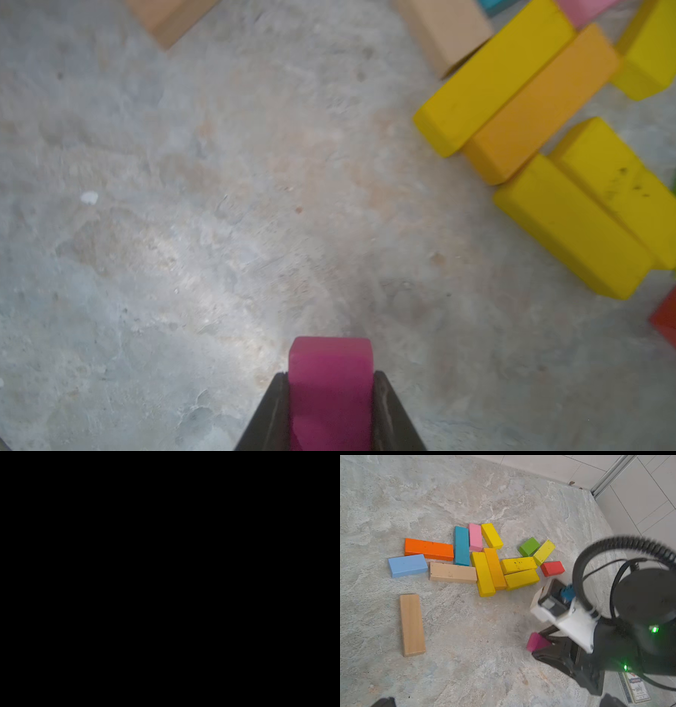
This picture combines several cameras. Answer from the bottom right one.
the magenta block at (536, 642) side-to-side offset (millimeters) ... right: 64
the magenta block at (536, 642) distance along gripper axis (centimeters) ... 23.4
